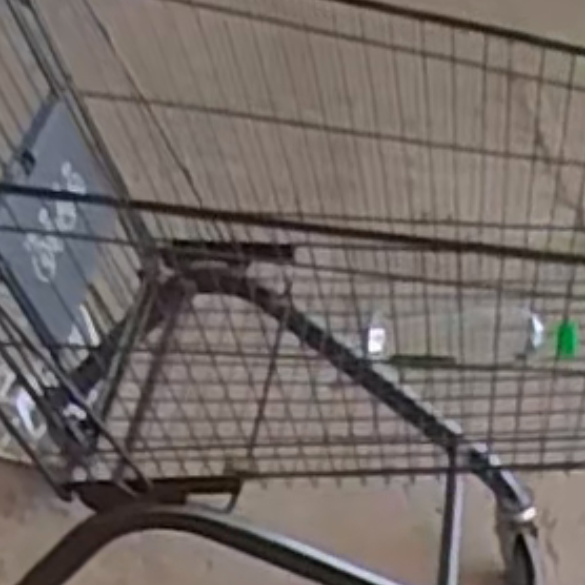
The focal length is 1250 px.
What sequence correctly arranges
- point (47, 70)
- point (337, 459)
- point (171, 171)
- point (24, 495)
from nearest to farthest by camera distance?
point (337, 459) < point (47, 70) < point (171, 171) < point (24, 495)

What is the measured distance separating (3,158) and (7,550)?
72.7 cm

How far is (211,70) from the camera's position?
1.351 metres

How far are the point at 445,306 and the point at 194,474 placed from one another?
11.78 inches

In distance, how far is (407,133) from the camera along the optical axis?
1.312 meters

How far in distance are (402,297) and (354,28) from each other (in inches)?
10.96

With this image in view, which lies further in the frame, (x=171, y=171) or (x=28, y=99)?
(x=171, y=171)

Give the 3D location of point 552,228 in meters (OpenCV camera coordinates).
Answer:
(0.267, -0.066, 1.309)

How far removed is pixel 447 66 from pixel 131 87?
369mm

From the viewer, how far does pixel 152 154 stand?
1469mm

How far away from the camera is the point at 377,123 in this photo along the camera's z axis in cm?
132.5

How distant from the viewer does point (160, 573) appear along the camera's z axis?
168.7 centimetres

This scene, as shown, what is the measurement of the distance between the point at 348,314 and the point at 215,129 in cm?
25.3

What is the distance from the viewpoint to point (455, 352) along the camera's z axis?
1.258m

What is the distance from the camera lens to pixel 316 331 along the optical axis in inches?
56.32

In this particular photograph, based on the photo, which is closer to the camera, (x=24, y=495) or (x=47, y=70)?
(x=47, y=70)

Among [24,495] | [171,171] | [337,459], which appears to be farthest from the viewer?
[24,495]

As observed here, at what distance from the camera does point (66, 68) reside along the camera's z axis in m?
1.363

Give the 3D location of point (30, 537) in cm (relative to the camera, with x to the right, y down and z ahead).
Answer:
(-37.0, 34.6, 174.6)

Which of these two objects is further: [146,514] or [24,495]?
[24,495]

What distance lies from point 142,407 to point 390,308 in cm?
28.0

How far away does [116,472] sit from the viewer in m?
1.209

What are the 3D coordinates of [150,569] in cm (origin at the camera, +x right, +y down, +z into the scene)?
(-19.4, 37.7, 168.6)
